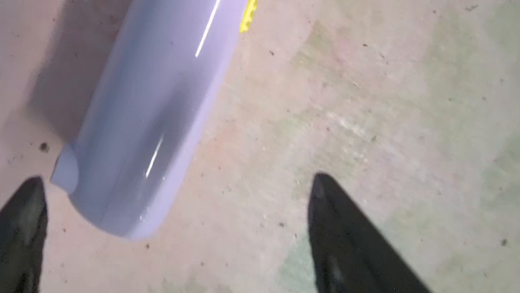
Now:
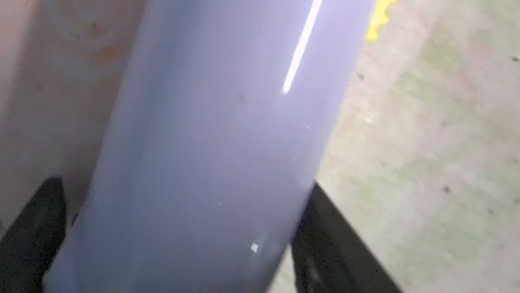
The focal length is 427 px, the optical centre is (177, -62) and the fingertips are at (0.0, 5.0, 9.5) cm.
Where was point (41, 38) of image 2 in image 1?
[79, 24]
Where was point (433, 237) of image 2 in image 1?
[322, 162]
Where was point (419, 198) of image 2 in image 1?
[312, 134]
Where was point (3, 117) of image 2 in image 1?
[52, 72]
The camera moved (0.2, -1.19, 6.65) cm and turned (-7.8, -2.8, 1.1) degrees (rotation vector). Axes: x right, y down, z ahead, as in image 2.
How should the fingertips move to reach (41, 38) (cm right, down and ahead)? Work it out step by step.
In image 1: (79, 24)
Lens distortion: small
Corrected for the turn = (79, 24) rotated by (7.8, 2.8, -1.1) degrees = (103, -34)
Parallax in y = -34 - 38 = -72 px
Pixels from centre = -34 - (-62) = 28 px
Depth = (focal length * move down - pixels from centre * move ahead) / parallax = (427 * (-1.19) - 28 * 6.65) / (-72) = (-508.13 - 186.2) / (-72) = -694.33 / (-72) = 9.6 cm
Right of the camera: about -3.1 cm
Down from the camera: about 2.1 cm
From the fingertips = (right, down, depth) - fingertips = (-3.1, 2.1, 9.6) - (0.0, 5.0, 9.5) = (-3.1, -2.9, 0.1) cm
Between the fingers? no
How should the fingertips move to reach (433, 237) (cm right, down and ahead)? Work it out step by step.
In image 1: (322, 162)
Lens distortion: small
Corrected for the turn = (322, 162) rotated by (7.8, 2.8, -1.1) degrees = (340, 93)
Parallax in y = 93 - 237 = -144 px
Pixels from centre = 93 - (-62) = 155 px
Depth = (focal length * move down - pixels from centre * move ahead) / parallax = (427 * (-1.19) - 155 * 6.65) / (-144) = (-508.13 - 1030.75) / (-144) = -1538.88 / (-144) = 10.7 cm
Right of the camera: about 6.5 cm
Down from the camera: about 7.0 cm
From the fingertips = (right, down, depth) - fingertips = (6.5, 7.0, 10.7) - (0.0, 5.0, 9.5) = (6.5, 2.0, 1.2) cm
Between the fingers? no
